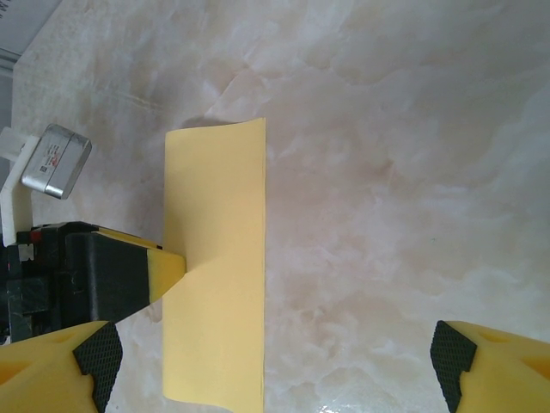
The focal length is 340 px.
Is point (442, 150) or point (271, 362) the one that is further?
point (271, 362)

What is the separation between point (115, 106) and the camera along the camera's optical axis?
364mm

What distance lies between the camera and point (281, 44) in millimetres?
218

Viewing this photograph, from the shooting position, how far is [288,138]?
0.21m

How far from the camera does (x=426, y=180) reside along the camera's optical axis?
0.16 metres

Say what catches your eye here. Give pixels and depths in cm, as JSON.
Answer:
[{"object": "paper", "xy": [216, 258], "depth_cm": 24.7}]

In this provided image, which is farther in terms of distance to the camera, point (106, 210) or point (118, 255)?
point (106, 210)

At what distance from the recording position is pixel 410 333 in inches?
6.19

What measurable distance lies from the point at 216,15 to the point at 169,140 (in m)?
0.11

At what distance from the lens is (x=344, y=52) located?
18.8 centimetres

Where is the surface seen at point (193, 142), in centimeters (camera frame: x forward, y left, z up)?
(27.1, 6.5, 5.4)

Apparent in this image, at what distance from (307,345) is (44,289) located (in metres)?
0.15

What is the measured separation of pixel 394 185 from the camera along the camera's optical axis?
166 millimetres

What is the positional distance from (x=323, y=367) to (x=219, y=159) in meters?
0.15

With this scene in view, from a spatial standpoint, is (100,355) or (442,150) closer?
(100,355)

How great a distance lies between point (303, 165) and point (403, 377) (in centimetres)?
12.2

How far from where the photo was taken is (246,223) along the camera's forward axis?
229 mm

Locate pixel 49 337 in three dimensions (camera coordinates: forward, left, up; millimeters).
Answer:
(80, 54, -31)
